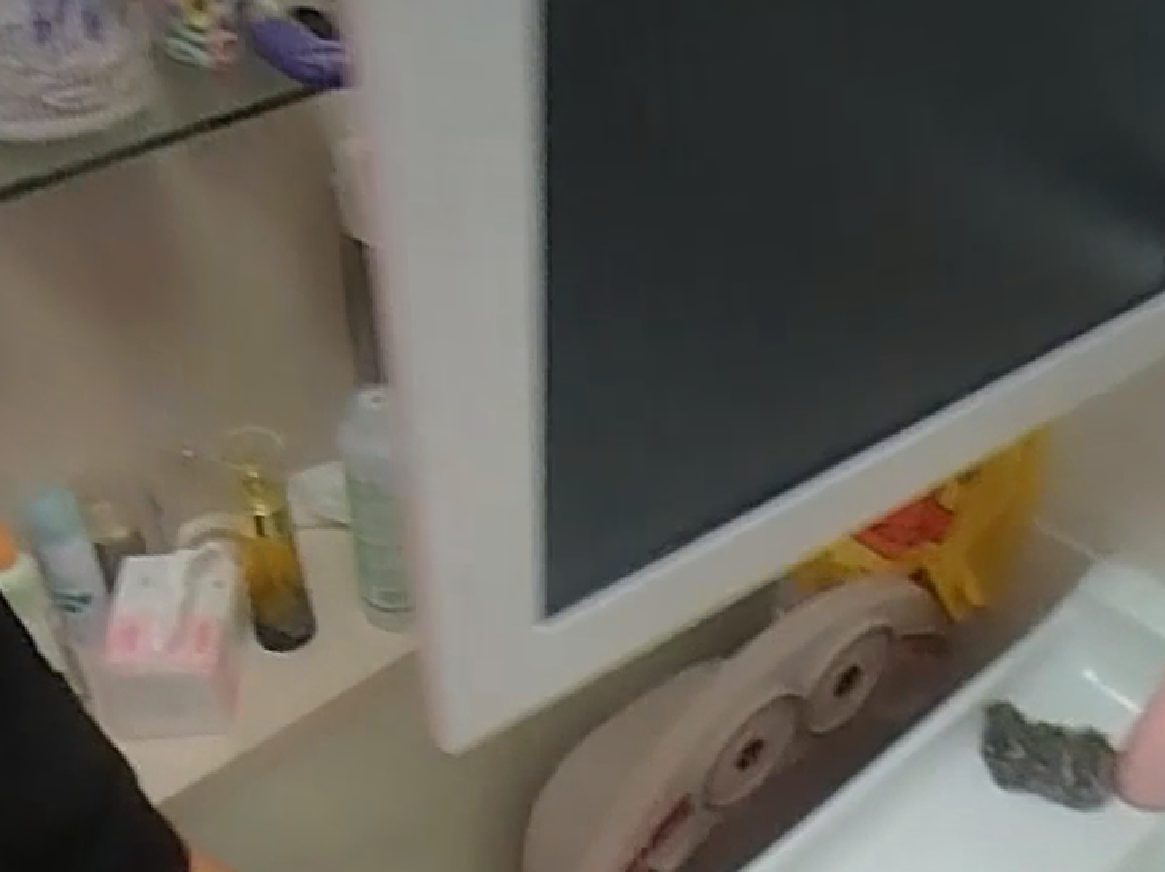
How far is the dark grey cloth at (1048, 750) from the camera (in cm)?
89.6
